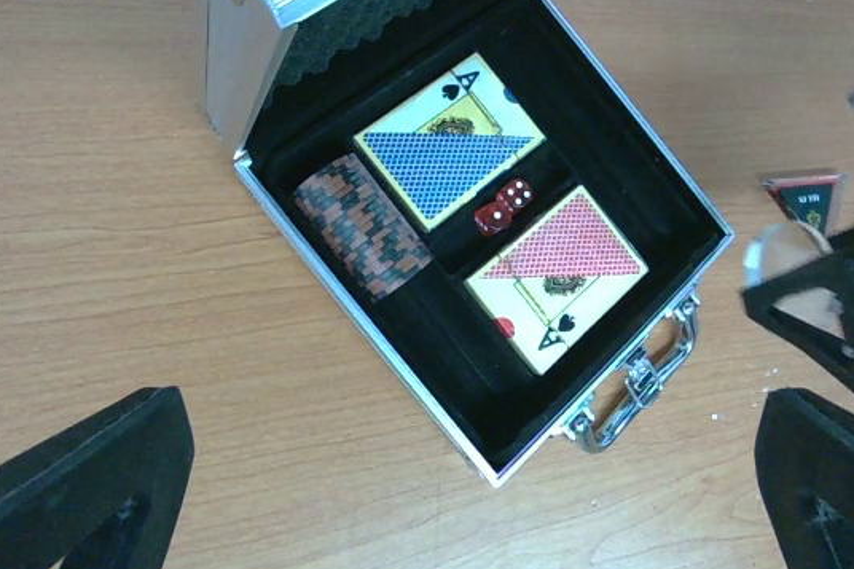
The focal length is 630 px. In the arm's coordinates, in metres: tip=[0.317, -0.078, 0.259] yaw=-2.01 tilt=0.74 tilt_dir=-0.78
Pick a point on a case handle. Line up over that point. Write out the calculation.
Case handle: at (646, 380)
Spot straight below the gripper: (334, 383)
Error right in the picture: about 0.172 m
Error up in the picture: about 0.000 m
Picture right, in the arm's axes = (cos(yaw), sin(yaw)) = (cos(-2.01), sin(-2.01)) = (-0.425, -0.905)
Picture up, in the arm's axes = (-sin(yaw), cos(yaw)) = (0.905, -0.425)
Move = error right * picture right + error up * picture up = 0.172 * (-0.425, -0.905) + 0.000 * (0.905, -0.425) = (-0.073, -0.156) m
Target = tip + move = (0.317, -0.078) + (-0.073, -0.156) = (0.244, -0.234) m
Distance to move = sqrt((-0.073)^2 + (-0.156)^2) = 0.172 m
Lined up to begin with (within 0.02 m)? 0.172 >= 0.02, so no
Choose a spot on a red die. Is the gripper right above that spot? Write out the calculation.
Red die: at (515, 193)
Spot straight below the gripper: (334, 383)
Error right in the picture: about 0.094 m
Error up in the picture: about 0.103 m
Picture right, in the arm's axes = (cos(yaw), sin(yaw)) = (cos(-2.01), sin(-2.01)) = (-0.425, -0.905)
Picture up, in the arm's axes = (-sin(yaw), cos(yaw)) = (0.905, -0.425)
Move = error right * picture right + error up * picture up = 0.094 * (-0.425, -0.905) + 0.103 * (0.905, -0.425) = (0.053, -0.129) m
Target = tip + move = (0.317, -0.078) + (0.053, -0.129) = (0.370, -0.207) m
Distance to move = sqrt(0.053^2 + (-0.129)^2) = 0.139 m
Lined up (within 0.02 m)? 0.139 >= 0.02, so no
